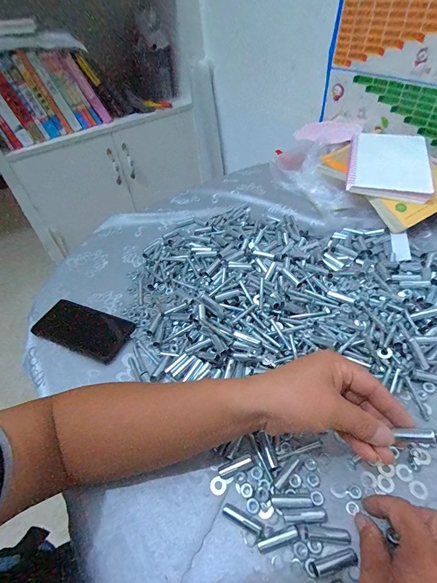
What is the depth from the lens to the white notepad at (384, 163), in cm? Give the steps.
Edges: (347, 169), (431, 169)
True span across the view ≈ 17.7 cm
Span in pixels = 431 - 347 = 84 px
Focal length ≈ 300 px
Depth = focal length · true span / span in pixels = 300 · 17.7 / 84 = 63.2 cm
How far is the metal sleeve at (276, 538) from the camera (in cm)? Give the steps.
Edges: (258, 549), (298, 531)
True span across the view ≈ 4.2 cm
Span in pixels = √((298 - 258)² + (549 - 531)²) = 44 px
Depth = focal length · true span / span in pixels = 300 · 4.2 / 44 = 28.6 cm
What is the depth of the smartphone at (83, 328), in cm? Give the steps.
Edges: (44, 314), (124, 346)
True span across the view ≈ 13.9 cm
Span in pixels = √((124 - 44)² + (346 - 314)²) = 86 px
Depth = focal length · true span / span in pixels = 300 · 13.9 / 86 = 48.5 cm
